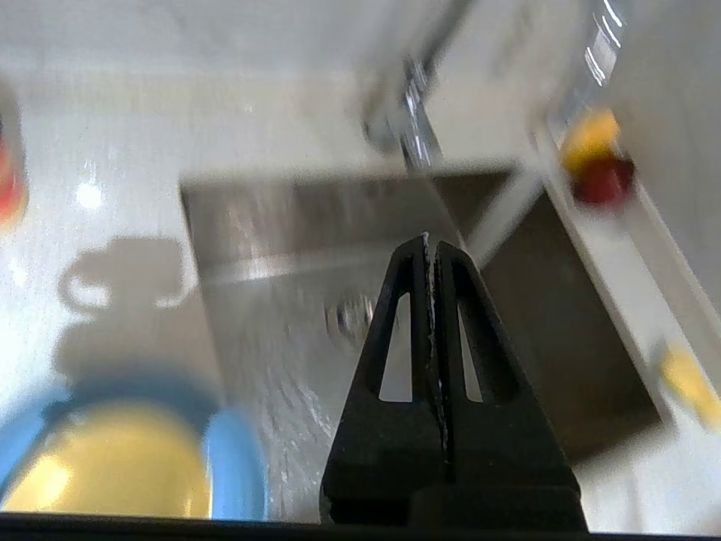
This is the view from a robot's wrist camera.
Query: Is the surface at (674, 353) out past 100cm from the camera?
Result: no
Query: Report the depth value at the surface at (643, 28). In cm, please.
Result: approx. 69.2cm
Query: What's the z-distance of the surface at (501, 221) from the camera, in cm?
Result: approx. 67.8cm
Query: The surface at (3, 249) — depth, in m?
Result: approx. 0.427m
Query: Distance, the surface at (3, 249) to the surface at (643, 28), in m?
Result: approx. 0.827m
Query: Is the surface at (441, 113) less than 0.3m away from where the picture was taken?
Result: no
